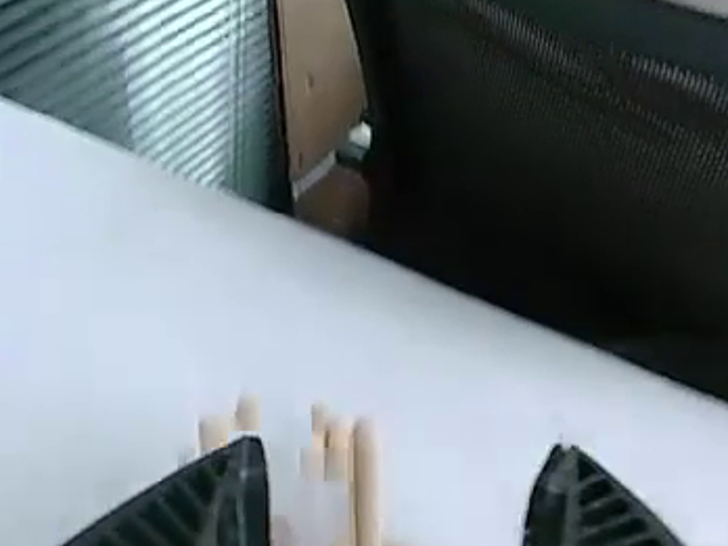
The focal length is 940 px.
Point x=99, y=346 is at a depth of 17.7in.
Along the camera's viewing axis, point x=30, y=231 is 19.9in out.
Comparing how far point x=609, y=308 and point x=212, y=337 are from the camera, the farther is point x=609, y=308.
